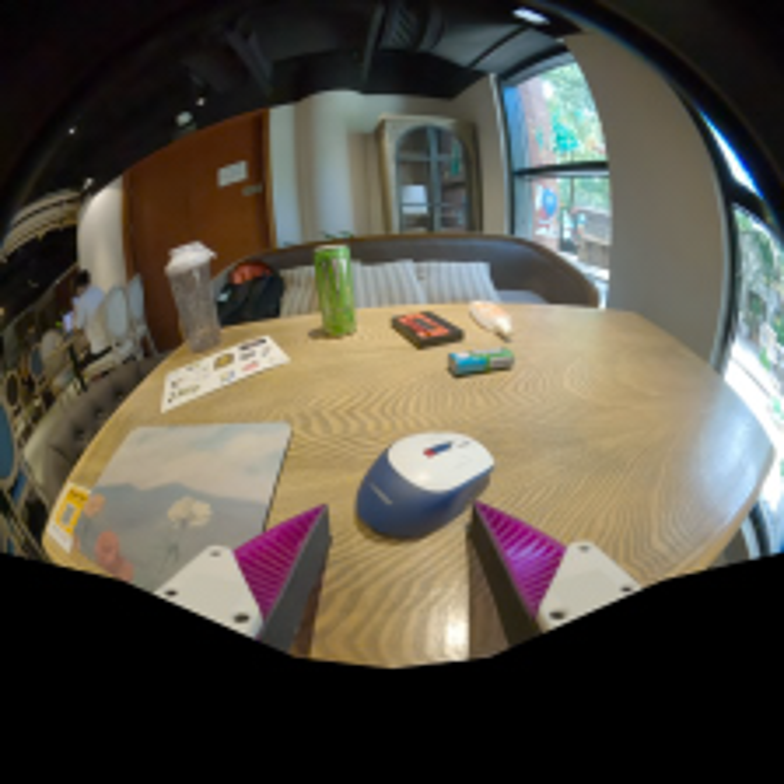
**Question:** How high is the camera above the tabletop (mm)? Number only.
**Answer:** 188

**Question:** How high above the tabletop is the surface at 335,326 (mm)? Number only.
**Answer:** 21

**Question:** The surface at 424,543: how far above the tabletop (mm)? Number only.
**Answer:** 0

